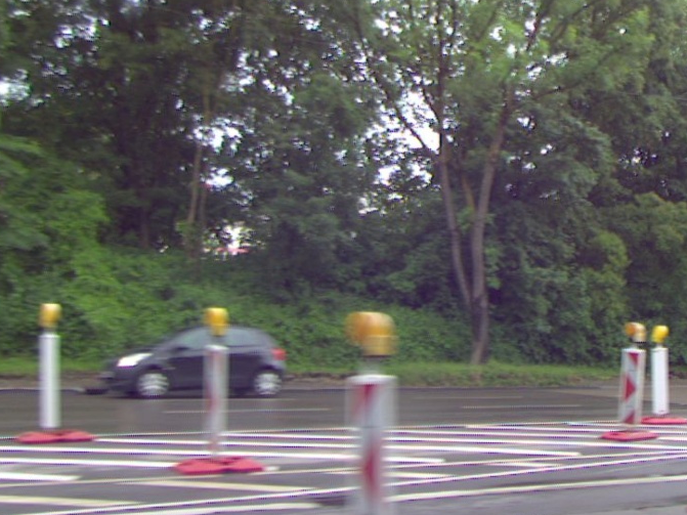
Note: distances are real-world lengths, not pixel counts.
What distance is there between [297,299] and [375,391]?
2146cm

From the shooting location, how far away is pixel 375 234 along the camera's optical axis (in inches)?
1156

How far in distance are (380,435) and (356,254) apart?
23657mm

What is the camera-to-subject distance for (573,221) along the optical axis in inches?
1285

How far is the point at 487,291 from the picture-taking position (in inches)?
1302

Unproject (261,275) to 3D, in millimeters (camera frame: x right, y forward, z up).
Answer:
(-2297, 28890, -530)

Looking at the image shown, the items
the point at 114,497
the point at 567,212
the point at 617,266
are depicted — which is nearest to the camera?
the point at 114,497

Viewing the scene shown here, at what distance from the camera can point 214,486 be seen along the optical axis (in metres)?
10.2

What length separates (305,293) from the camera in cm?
2739

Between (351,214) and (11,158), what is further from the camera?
(351,214)

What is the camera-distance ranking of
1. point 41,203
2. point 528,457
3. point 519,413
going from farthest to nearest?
point 41,203 → point 519,413 → point 528,457

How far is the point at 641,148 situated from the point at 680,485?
3350 cm

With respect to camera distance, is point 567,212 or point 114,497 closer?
point 114,497

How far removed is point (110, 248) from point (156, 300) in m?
3.61

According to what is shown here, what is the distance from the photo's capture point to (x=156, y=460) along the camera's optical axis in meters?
10.4

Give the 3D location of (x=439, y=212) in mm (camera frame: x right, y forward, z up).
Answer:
(2949, 30679, 1306)

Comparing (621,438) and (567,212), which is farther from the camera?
(567,212)

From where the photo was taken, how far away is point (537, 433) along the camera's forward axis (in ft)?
44.1

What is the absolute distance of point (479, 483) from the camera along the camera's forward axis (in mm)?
9654

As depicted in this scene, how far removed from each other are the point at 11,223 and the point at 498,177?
576 inches

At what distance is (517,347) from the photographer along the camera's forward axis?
30.5 m

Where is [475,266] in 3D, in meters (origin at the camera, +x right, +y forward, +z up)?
(3.72, 28.07, -0.27)

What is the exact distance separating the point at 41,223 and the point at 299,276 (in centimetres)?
695
